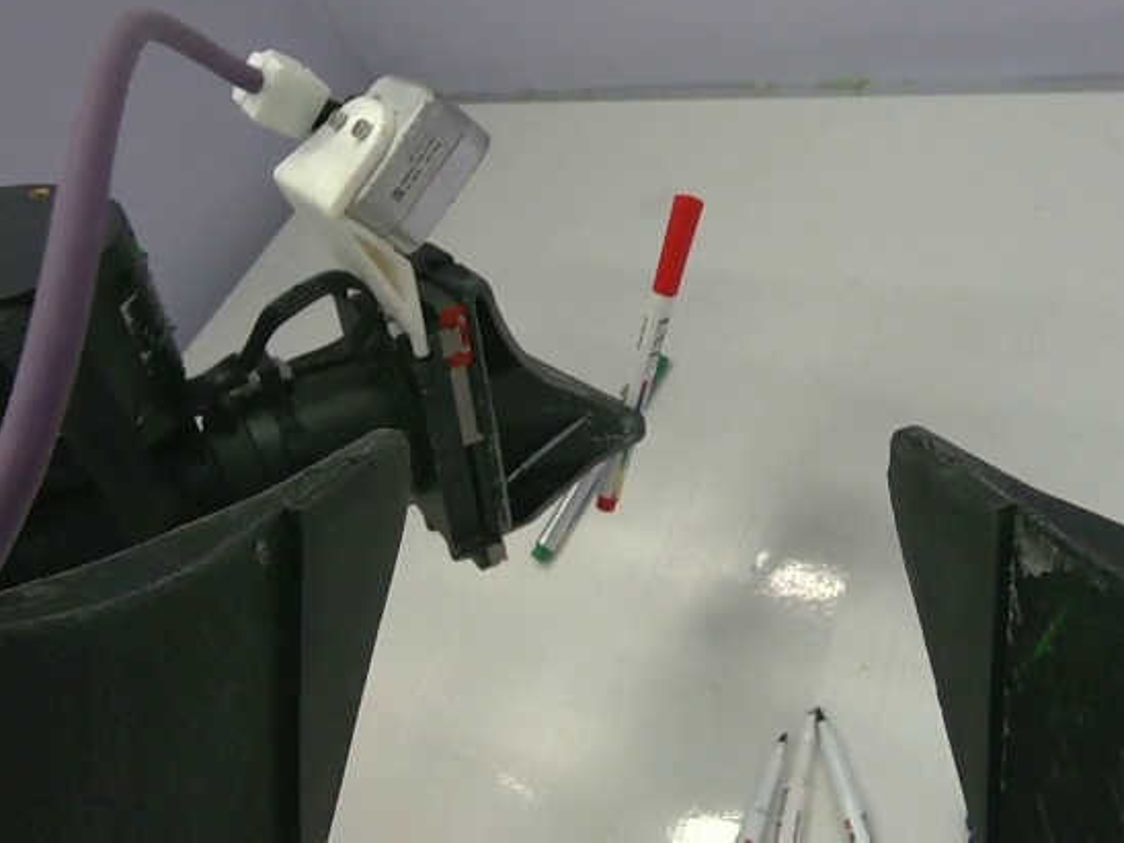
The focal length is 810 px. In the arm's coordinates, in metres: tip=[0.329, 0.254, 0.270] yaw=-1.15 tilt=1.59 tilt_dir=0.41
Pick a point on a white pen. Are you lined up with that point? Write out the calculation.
White pen: pixel (755, 803)
Where the gripper would land if lowered vertically: (857, 767)
Error right in the picture ≈ -0.042 m
Error up in the picture ≈ -0.012 m
Picture right, in the arm's axes = (cos(yaw), sin(yaw)) = (cos(-1.15), sin(-1.15)) = (0.408, -0.913)
Picture up, in the arm's axes = (-sin(yaw), cos(yaw)) = (0.913, 0.408)
Move = error right * picture right + error up * picture up = -0.042 * (0.408, -0.913) + (-0.012) * (0.913, 0.408) = (-0.028, 0.033) m
Target = tip + move = (0.329, 0.254) + (-0.028, 0.033) = (0.301, 0.287) m
Distance to move = sqrt((-0.028)^2 + 0.033^2) = 0.043 m
Lined up (within 0.02 m)? 0.043 >= 0.02, so no
